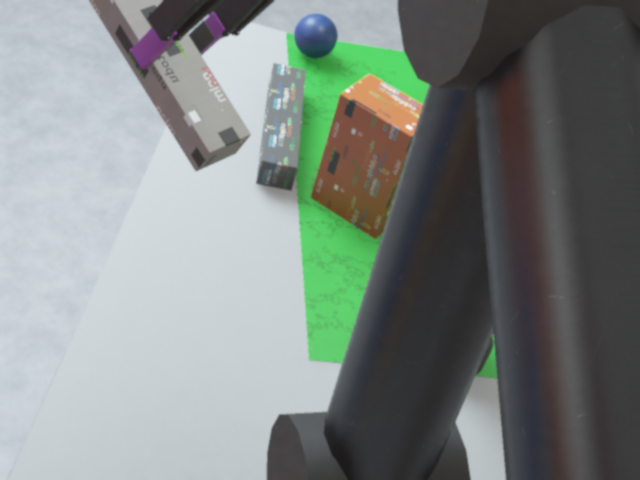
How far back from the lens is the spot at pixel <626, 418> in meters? 0.43 m.
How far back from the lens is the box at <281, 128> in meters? 1.26 m.
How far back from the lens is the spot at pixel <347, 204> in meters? 1.21 m.
